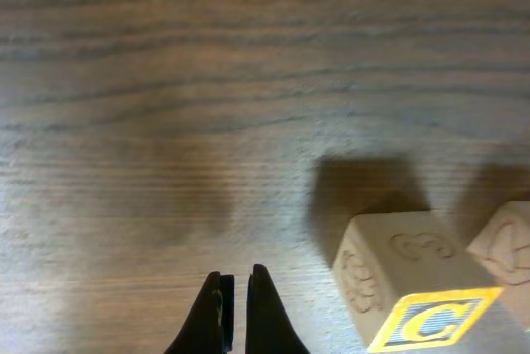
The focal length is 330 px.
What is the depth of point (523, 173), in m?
0.105
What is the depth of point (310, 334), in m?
0.149
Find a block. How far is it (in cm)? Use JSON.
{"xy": [420, 291], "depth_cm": 8.3}
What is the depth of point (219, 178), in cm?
9.2
